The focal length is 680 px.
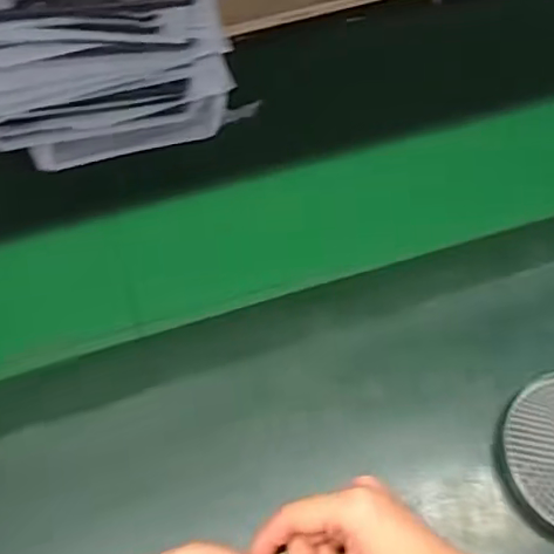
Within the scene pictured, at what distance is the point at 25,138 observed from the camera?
58.0 cm

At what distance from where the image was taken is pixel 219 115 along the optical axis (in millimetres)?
634

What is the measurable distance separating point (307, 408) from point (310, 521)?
4.03 inches

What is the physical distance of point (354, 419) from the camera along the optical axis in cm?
49.4

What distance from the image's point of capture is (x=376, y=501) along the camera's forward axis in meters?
0.405

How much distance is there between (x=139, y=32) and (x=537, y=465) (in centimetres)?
42.6

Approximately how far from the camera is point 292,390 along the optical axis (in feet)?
1.675

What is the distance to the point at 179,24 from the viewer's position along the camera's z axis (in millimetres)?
529

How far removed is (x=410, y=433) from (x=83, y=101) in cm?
37.0

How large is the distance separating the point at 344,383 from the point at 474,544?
0.444 ft

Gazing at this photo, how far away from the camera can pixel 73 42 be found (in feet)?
1.635

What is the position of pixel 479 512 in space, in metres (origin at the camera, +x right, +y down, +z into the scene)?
(0.138, 0.157, 0.467)

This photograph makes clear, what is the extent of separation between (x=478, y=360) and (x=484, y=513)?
10.7 cm

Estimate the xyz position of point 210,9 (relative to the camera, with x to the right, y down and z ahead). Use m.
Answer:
(-0.053, -0.215, 0.538)

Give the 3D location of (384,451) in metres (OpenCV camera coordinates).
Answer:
(0.077, 0.121, 0.486)

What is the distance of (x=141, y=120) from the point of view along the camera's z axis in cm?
60.6

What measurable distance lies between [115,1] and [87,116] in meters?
0.125

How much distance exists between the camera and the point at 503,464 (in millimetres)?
472
